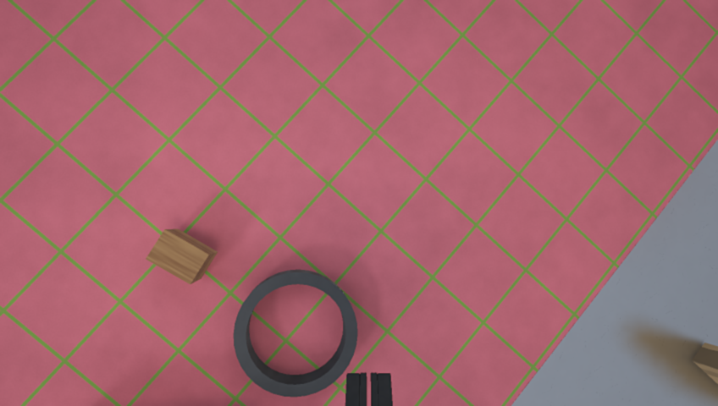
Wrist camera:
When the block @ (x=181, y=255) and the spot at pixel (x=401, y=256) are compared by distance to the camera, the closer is the block @ (x=181, y=255).
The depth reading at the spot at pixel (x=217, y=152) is thirty-eight centimetres.
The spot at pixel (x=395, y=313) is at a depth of thirty-nine centimetres.
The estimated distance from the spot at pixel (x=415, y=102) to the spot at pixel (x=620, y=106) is nineteen centimetres.
